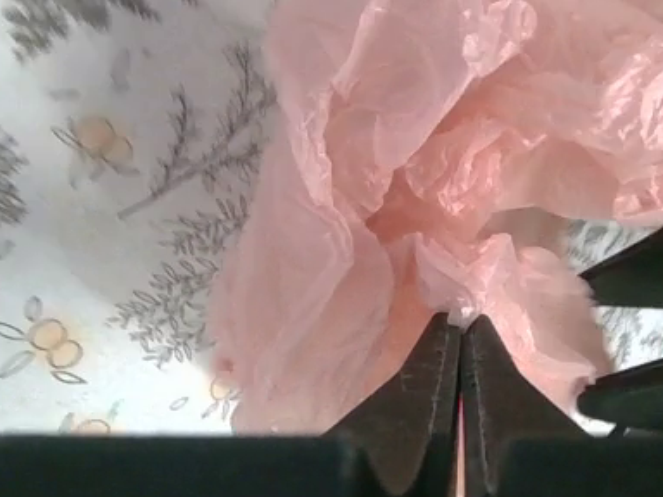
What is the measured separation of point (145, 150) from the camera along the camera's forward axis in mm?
242

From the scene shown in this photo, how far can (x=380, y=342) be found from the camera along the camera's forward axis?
15.6 centimetres

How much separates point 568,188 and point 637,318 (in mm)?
200

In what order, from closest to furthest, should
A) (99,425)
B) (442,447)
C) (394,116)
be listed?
(442,447), (394,116), (99,425)

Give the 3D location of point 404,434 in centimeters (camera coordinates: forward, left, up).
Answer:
(8.5, -0.9, -2.1)

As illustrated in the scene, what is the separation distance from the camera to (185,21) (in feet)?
0.786

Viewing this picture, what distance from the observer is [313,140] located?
161 mm

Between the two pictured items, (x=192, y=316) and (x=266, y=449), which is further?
(x=192, y=316)

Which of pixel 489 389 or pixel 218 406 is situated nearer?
pixel 489 389

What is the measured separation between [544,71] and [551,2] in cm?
1.6

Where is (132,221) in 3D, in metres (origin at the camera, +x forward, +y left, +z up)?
(0.244, 0.059, 0.008)

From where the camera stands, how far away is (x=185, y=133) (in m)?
0.246

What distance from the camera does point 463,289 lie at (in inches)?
6.01

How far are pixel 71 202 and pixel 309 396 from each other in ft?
0.368

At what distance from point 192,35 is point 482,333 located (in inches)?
6.16

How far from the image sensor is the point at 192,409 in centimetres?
26.5

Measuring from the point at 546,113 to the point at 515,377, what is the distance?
89mm

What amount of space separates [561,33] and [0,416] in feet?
0.628

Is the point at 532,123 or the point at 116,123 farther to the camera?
the point at 116,123

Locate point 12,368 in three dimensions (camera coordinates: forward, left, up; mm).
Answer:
(236, 90, -35)

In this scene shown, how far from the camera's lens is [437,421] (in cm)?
8.9

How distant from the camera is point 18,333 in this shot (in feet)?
0.772

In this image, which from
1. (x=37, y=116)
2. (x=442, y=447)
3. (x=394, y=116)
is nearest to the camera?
(x=442, y=447)
